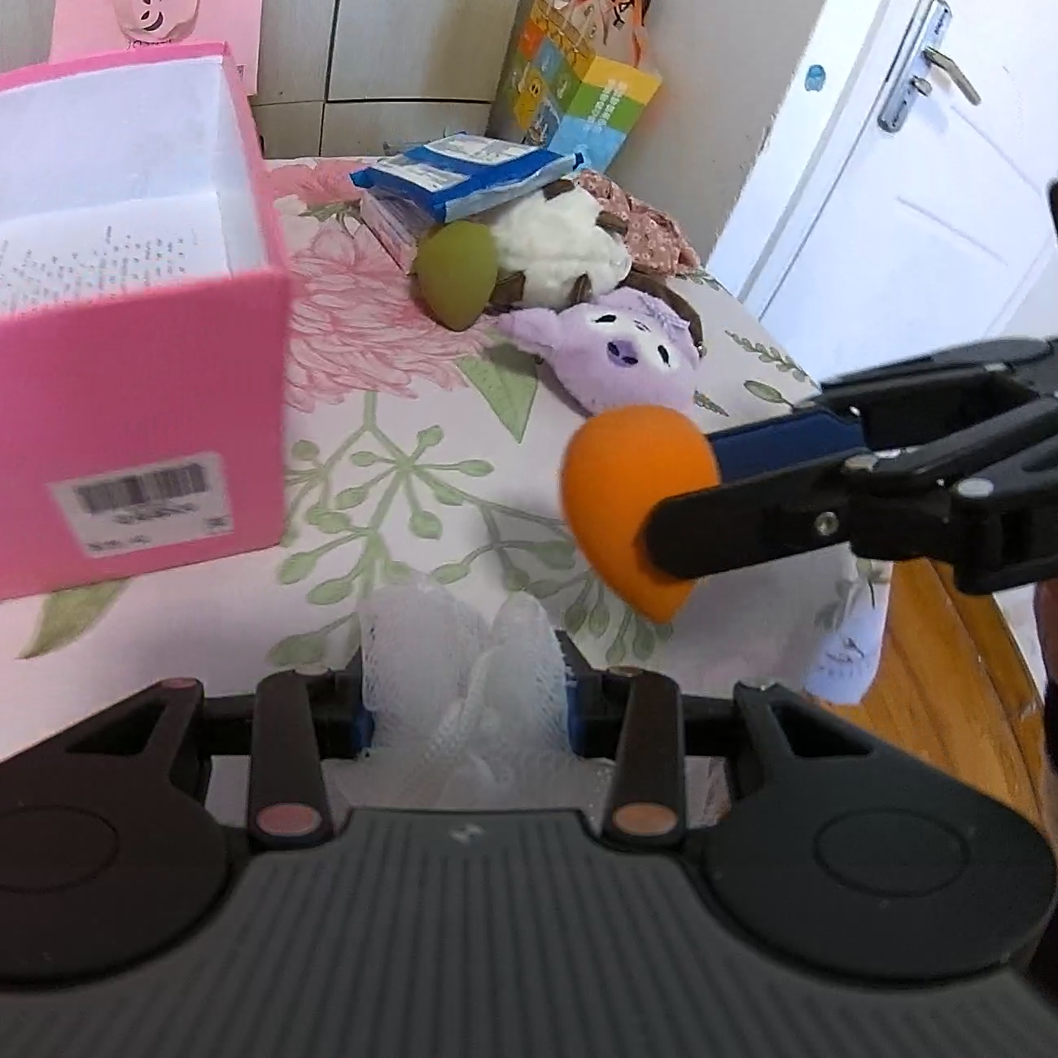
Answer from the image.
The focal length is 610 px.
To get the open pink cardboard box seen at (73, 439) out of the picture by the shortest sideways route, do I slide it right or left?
left
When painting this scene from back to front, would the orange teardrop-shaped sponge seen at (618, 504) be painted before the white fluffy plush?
no
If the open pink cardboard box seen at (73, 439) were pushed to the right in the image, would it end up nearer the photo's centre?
yes
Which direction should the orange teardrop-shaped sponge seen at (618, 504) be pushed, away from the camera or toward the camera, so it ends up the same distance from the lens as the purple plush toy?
away from the camera
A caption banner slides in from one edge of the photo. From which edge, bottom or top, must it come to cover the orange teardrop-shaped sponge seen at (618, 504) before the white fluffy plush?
bottom
